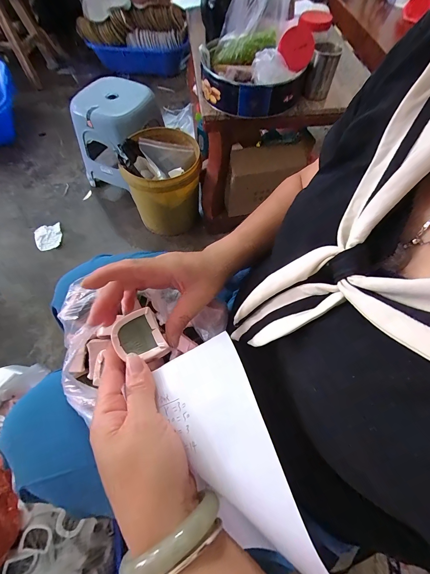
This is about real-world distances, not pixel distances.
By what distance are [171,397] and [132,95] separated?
1.17m

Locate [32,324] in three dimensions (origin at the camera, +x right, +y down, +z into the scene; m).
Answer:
(-0.644, 0.131, 0.955)

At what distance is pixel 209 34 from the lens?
2.734 feet

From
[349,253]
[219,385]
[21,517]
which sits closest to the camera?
[349,253]

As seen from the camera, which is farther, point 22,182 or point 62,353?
point 22,182

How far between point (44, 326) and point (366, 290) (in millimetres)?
1073

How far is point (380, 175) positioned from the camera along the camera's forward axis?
184mm

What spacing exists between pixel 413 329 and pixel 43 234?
1285mm

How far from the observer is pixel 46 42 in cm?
159.0

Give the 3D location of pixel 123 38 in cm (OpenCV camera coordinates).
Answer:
(-51.5, -139.7, 152.1)

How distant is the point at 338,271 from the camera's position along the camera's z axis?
0.573 ft

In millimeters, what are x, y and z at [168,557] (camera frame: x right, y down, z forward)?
(-26, 152, 152)

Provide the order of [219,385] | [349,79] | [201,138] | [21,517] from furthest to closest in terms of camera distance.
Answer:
[201,138] → [349,79] → [21,517] → [219,385]

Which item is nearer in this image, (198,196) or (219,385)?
(219,385)

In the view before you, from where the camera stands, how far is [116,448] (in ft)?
0.58

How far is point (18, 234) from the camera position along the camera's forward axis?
1.11 meters

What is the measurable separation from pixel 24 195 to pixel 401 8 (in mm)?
2097

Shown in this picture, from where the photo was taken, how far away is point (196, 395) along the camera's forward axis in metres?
0.20

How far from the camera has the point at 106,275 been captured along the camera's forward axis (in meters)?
0.23

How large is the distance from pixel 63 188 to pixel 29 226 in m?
0.26

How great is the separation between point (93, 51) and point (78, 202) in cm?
116.9

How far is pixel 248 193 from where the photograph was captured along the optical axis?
3.111 feet

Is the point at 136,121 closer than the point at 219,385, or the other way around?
the point at 219,385
